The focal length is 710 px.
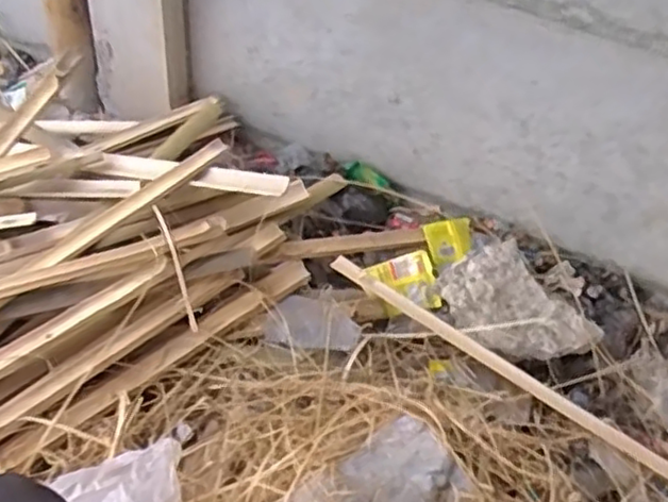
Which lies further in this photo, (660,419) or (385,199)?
(385,199)

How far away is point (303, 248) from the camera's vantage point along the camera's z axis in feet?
3.73

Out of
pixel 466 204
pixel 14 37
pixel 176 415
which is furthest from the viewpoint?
pixel 14 37

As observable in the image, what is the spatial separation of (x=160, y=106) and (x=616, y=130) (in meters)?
0.82

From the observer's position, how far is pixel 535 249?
1.23 m

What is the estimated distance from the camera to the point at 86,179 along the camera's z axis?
110.7 centimetres

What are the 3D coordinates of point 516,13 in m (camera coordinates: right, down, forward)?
(0.259, -0.338, 1.007)

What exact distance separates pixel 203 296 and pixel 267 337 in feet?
0.39

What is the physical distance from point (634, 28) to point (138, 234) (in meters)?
0.76

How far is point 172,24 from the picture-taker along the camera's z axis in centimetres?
126.6

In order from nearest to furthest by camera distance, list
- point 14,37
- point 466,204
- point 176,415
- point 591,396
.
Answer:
point 176,415
point 591,396
point 466,204
point 14,37

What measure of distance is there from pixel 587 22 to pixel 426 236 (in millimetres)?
425

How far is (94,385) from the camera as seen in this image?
960 mm

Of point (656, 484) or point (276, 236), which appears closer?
point (656, 484)

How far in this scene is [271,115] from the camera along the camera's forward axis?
4.367 feet

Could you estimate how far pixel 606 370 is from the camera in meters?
1.07

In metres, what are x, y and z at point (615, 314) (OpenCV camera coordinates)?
(0.455, 0.102, 1.146)

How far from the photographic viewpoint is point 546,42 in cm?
101.6

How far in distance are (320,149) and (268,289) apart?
323 millimetres

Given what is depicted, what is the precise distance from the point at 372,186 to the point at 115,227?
460 millimetres

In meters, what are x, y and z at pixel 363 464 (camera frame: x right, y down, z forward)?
(0.036, 0.265, 0.880)

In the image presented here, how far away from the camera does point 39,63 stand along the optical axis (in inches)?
55.36
